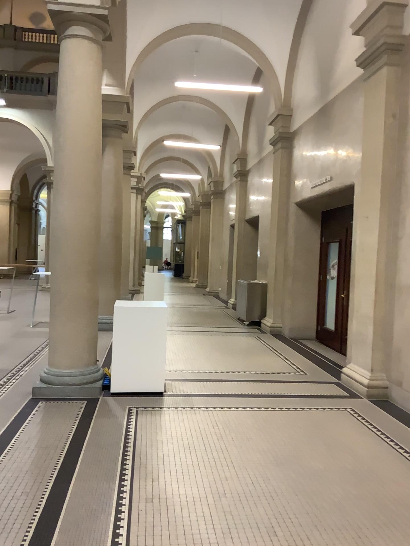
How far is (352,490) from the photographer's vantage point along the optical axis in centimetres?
316

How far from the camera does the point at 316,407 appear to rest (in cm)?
488

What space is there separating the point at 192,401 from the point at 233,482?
5.49 ft

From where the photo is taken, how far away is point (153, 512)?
2.80 metres

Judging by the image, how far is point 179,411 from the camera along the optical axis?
4.53m

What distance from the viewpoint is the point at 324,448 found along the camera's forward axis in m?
3.85

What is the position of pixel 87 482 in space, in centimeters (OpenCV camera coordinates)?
(-80, 147, 311)

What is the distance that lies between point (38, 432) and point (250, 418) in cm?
195

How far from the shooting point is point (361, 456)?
3.73 metres

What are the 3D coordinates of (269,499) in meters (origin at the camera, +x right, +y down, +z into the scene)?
(0.43, 1.53, 3.00)

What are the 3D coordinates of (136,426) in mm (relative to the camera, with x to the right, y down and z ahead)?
(-608, 1439, 4098)

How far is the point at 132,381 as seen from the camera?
4.82 metres

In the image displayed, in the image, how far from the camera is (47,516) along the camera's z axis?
8.85 feet

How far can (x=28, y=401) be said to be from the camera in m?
4.61
